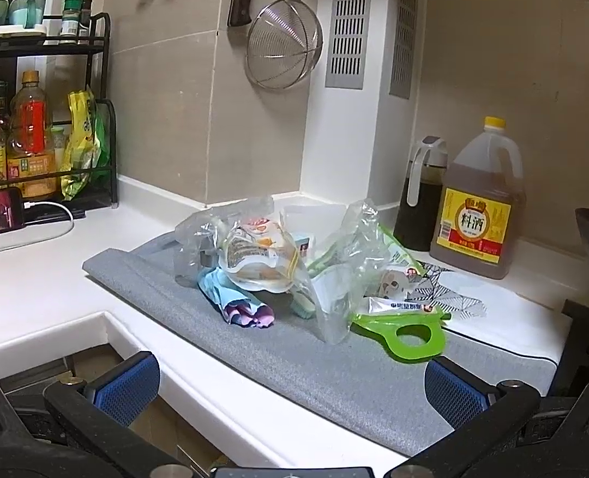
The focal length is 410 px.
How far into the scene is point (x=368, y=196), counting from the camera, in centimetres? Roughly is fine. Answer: ~70 cm.
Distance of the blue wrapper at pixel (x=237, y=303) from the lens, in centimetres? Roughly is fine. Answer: ~38 cm.
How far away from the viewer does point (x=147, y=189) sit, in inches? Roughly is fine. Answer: ~29 in.
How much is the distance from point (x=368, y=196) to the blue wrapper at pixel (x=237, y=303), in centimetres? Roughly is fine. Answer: ~39 cm.
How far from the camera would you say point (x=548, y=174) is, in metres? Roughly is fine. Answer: ~0.61 m.
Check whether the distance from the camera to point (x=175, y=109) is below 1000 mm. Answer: Yep.
